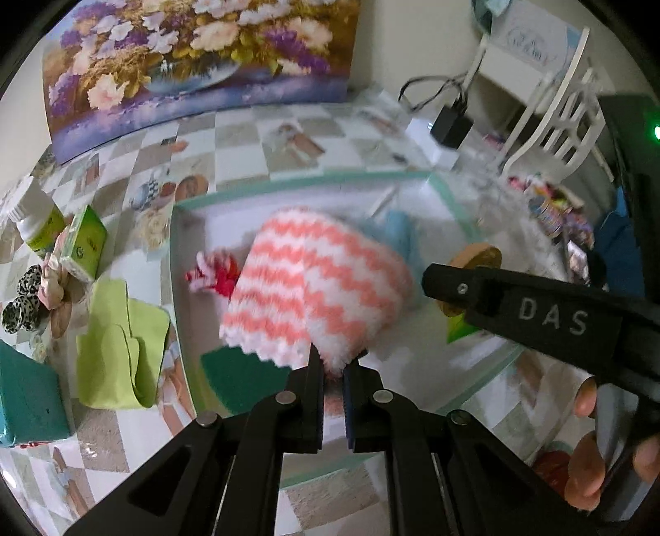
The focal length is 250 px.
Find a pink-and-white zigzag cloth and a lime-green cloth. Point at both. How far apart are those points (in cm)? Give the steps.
Pink-and-white zigzag cloth: at (317, 281), depth ≈ 12.2 cm
Lime-green cloth: at (122, 345), depth ≈ 15.3 cm
Gap in the image plane ≈ 17.2 cm
Depth gap = 15.3 - 12.2 = 3.1 cm
Distance = sqrt(gap in the image plane^2 + depth gap^2) = sqrt(17.2^2 + 3.1^2) = 17.5 cm
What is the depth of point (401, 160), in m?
0.33
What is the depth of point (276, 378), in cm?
13.2
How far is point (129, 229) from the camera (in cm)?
20.4
